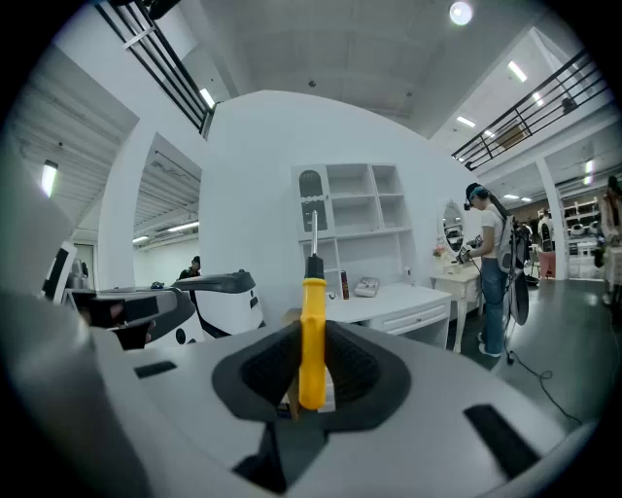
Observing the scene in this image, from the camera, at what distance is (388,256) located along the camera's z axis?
55.17 inches

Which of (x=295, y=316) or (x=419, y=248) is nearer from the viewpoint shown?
(x=295, y=316)

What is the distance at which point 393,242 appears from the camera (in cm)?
140.8

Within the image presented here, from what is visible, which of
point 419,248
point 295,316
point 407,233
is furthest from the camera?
point 419,248

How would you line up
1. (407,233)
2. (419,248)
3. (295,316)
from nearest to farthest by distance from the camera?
1. (295,316)
2. (407,233)
3. (419,248)

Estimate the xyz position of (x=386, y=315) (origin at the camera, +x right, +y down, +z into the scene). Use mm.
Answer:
(427, 391, 763)

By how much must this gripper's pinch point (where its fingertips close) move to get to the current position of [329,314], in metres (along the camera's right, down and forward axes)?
(0.114, 0.365, 0.775)

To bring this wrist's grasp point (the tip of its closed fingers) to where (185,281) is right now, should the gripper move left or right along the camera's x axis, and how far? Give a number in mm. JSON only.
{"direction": "left", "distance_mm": 837}

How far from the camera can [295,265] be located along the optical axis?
4.631ft

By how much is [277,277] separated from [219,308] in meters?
0.687

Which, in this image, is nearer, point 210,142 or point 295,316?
point 295,316

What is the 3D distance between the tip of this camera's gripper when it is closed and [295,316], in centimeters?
111.3

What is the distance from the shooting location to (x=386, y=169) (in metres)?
1.261

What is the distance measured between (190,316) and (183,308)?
4.2cm

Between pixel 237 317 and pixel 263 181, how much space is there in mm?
1345

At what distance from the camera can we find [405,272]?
1.318m

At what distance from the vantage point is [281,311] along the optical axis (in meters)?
1.392

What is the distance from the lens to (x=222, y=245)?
4.760ft

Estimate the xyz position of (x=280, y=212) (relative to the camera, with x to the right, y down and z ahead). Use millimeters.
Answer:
(-332, -368, 1450)

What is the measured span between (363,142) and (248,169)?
1.406 m

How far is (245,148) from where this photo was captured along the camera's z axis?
1521 mm

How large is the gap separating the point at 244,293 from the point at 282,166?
1338 mm

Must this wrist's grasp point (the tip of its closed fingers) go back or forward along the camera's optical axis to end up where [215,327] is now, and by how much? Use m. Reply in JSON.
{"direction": "forward", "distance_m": 0.627}

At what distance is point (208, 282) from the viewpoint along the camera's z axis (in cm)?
80.5

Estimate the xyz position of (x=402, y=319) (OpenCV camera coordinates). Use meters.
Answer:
(0.544, 0.430, 0.760)

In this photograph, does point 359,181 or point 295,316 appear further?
point 359,181

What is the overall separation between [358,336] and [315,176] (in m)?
1.293
